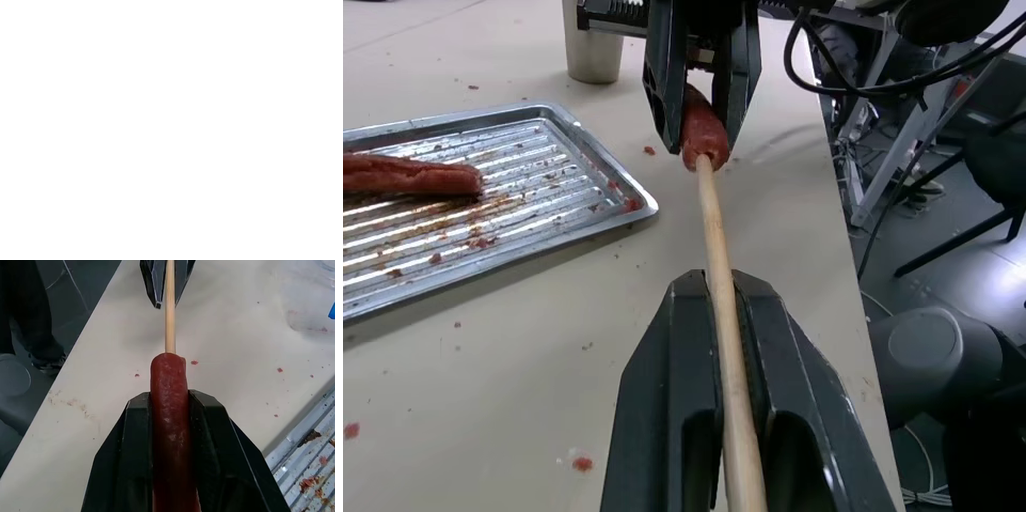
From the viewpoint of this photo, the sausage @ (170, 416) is 84 mm away.
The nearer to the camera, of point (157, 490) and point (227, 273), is point (157, 490).
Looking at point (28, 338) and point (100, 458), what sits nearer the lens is point (100, 458).
